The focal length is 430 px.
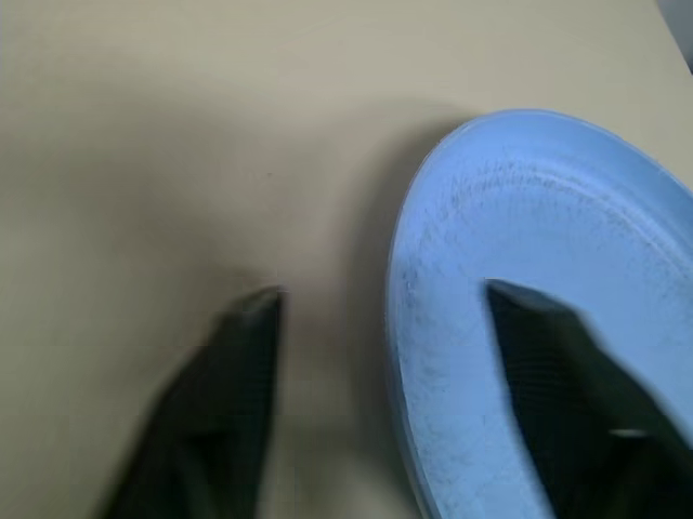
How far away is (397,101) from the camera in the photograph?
0.17m

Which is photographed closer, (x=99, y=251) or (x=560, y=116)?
(x=99, y=251)

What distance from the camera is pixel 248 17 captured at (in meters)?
0.15

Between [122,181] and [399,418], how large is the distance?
0.307ft

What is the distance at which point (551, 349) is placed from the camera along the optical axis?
0.07 m

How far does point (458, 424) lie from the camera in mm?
117

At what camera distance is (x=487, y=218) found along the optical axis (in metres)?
0.16

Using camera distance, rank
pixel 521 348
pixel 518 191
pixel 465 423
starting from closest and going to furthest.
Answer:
pixel 521 348
pixel 465 423
pixel 518 191

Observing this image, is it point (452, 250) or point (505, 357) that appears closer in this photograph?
point (505, 357)

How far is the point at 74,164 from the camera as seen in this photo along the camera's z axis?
0.11 m

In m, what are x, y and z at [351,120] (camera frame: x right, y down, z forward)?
(0.003, -0.050, 0.154)

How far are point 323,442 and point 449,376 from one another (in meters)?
0.04

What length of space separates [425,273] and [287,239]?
0.04 m

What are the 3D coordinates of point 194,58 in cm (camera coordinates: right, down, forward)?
(-4.8, -6.5, 13.7)

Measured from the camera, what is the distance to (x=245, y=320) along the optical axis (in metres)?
0.08

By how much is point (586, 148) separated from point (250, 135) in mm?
152

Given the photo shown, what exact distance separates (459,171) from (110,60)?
119mm

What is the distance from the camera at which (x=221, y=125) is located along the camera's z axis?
131 mm

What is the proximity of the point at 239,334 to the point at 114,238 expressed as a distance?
5.2 cm

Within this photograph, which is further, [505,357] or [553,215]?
[553,215]

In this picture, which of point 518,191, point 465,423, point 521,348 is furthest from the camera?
point 518,191

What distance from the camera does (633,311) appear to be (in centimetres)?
18.1

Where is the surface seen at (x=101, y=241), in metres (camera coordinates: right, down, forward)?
(-0.058, -0.004, 0.103)
